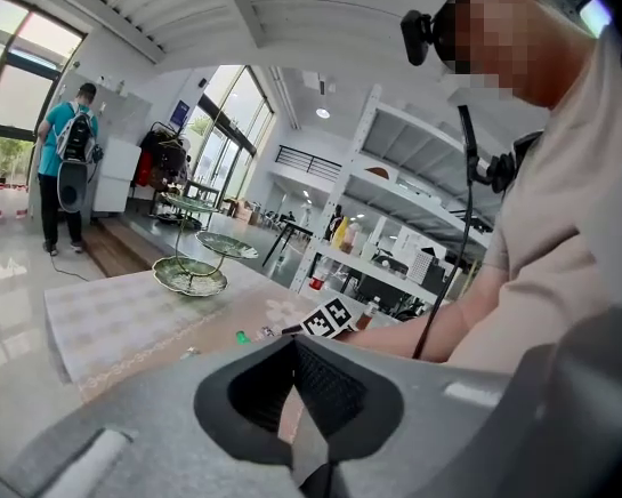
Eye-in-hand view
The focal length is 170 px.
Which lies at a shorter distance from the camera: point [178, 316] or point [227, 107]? Point [178, 316].
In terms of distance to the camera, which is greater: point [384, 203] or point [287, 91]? Point [287, 91].
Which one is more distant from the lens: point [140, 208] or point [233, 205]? Point [233, 205].
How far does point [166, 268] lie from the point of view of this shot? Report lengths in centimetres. 46 cm.
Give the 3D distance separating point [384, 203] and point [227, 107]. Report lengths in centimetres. 507 cm.
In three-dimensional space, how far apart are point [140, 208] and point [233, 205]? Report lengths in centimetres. 349 cm.
